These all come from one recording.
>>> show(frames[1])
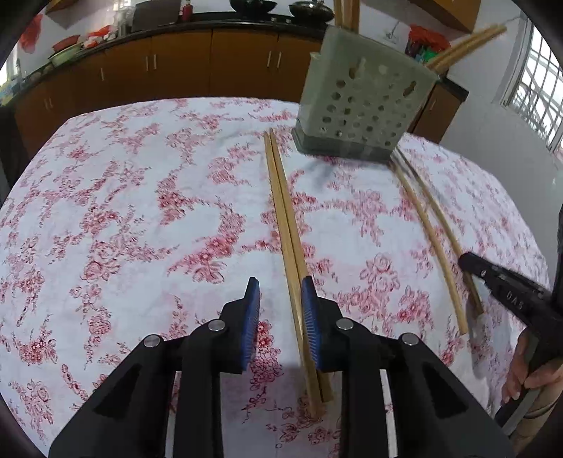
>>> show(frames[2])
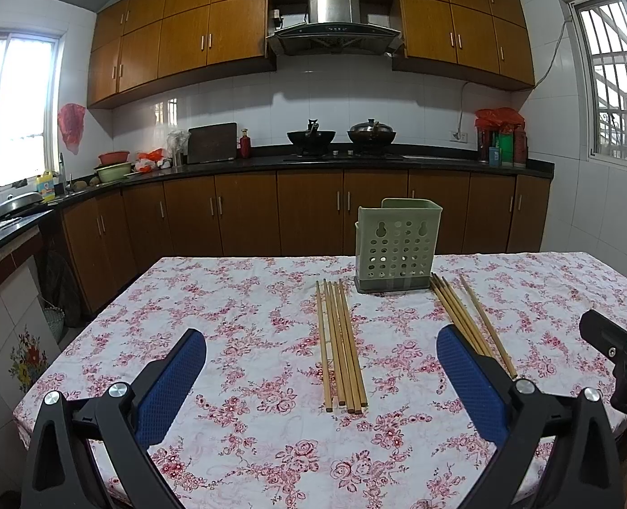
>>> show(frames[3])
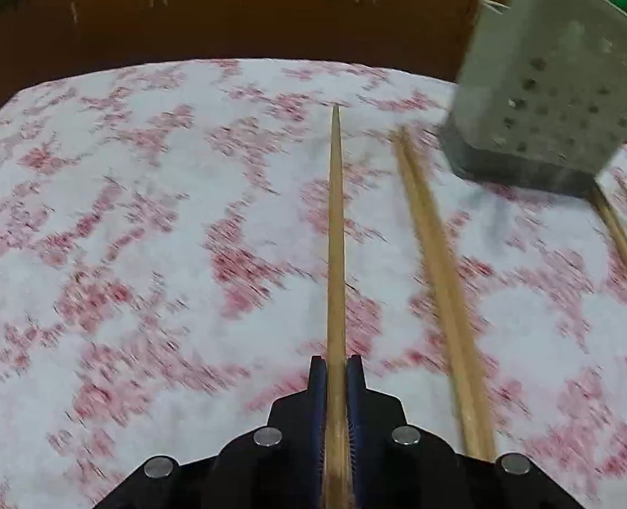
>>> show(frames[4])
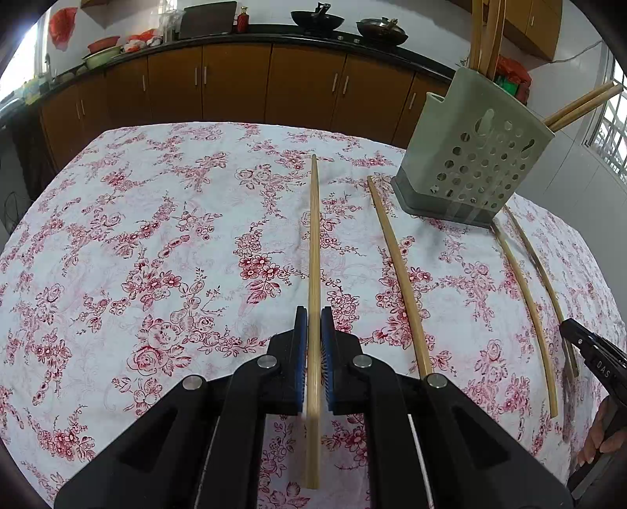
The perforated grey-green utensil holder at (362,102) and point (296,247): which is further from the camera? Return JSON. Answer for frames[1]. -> {"result": "perforated grey-green utensil holder at (362,102)"}
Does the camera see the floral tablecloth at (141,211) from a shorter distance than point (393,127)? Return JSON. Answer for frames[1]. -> {"result": true}
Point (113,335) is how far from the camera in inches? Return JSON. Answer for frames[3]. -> {"result_in": 5.1}
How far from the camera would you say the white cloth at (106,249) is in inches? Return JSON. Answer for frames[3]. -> {"result_in": 6.1}
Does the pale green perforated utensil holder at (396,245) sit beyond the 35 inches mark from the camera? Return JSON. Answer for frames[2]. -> {"result": false}
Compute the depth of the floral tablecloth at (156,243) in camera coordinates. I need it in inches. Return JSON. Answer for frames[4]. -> {"result_in": 5.7}
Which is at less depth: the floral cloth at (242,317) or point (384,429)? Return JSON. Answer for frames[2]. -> {"result": "point (384,429)"}
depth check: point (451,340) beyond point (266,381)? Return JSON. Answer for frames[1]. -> {"result": true}
